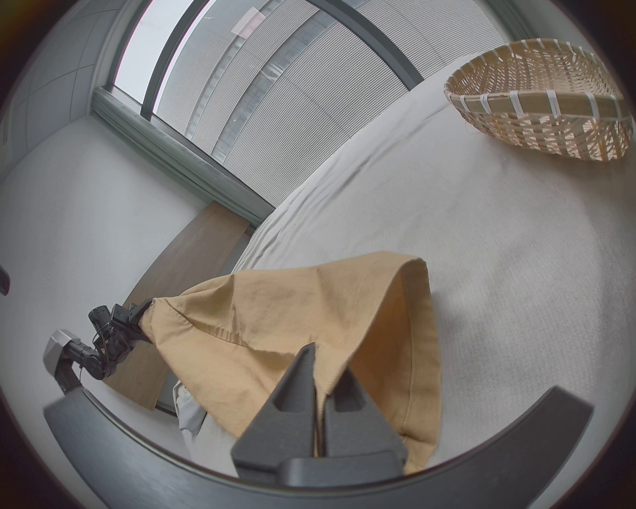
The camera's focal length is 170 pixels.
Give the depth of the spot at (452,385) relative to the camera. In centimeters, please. 7 centimeters
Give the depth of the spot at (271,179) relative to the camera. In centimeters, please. 132 centimeters
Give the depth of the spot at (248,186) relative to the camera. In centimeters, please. 139 centimeters
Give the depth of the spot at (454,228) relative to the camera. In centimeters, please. 13 centimeters
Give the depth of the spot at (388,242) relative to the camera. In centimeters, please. 19 centimeters
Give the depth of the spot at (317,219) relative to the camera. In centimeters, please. 42 centimeters
